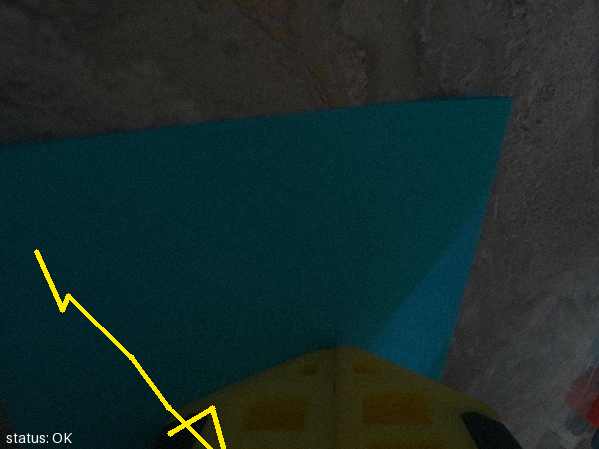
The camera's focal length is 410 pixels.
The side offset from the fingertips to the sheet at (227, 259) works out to 16 mm to the left.
